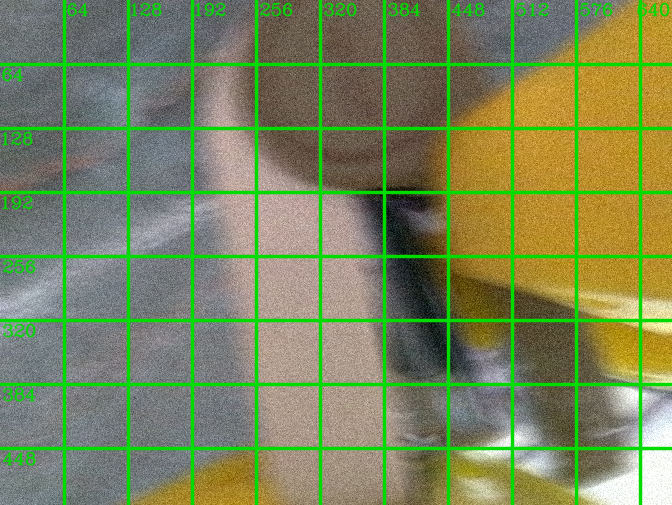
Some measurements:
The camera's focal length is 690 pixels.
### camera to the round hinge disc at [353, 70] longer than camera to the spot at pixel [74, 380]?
No

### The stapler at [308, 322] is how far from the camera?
7.2 cm

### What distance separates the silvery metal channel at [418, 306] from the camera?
8.2 cm

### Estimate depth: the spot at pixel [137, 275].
14.9 cm

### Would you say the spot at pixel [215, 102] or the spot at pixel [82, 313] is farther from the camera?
The spot at pixel [82, 313]

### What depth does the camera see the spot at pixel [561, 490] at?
7.5 cm

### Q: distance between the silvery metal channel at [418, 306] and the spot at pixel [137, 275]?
8.5 cm

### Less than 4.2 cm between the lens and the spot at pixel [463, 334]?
No

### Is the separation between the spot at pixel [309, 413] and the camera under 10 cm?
Yes

